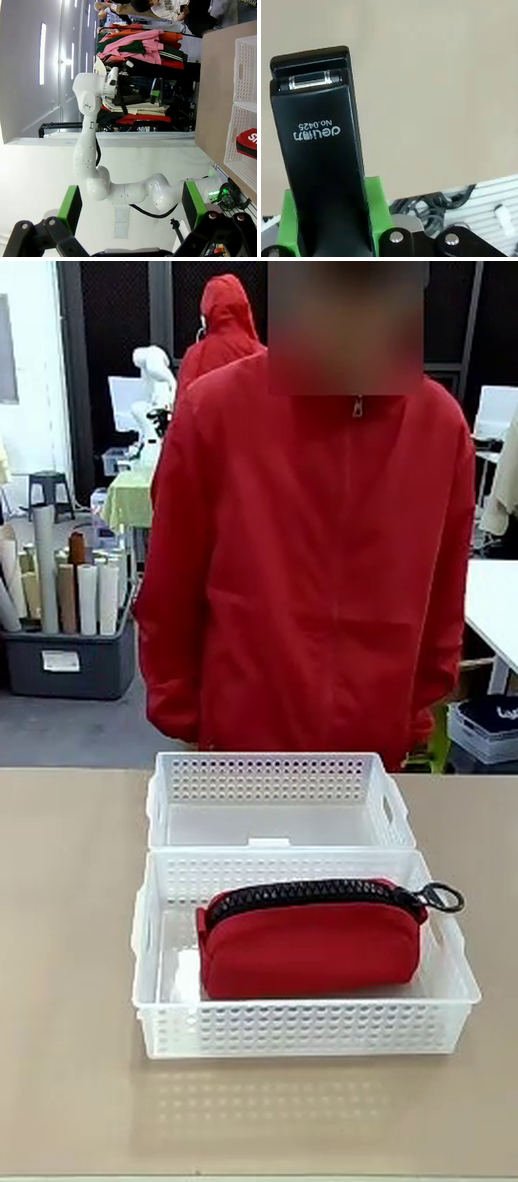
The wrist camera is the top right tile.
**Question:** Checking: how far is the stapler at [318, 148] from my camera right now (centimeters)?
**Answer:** The stapler at [318, 148] sits about 11.4 cm away.

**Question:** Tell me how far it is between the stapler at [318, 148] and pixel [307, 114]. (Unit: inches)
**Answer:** Just about 0.5 in.

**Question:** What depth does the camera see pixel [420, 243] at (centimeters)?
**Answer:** 11.2 cm, roughly.

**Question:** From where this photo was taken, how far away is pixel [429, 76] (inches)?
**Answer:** 17.5 in from the camera.

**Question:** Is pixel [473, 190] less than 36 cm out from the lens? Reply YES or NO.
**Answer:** NO

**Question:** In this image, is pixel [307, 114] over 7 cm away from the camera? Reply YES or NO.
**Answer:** YES

